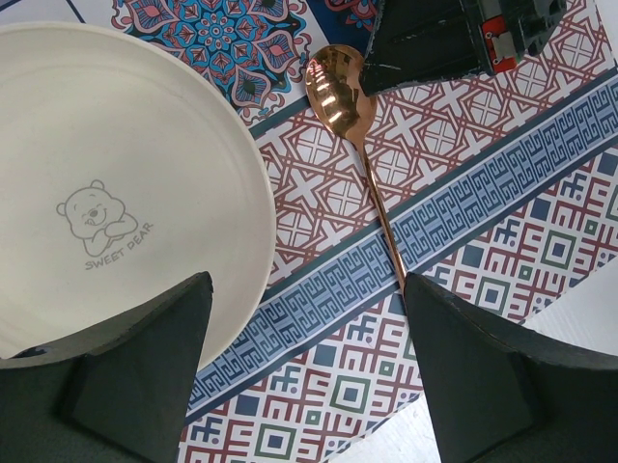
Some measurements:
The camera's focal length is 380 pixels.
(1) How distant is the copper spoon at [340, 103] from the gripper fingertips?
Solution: about 12.0 centimeters
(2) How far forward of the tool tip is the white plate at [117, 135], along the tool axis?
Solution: about 9.5 centimeters
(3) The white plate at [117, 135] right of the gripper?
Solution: no
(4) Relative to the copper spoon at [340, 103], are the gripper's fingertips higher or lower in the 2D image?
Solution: lower
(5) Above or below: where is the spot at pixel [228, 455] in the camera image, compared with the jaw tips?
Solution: below
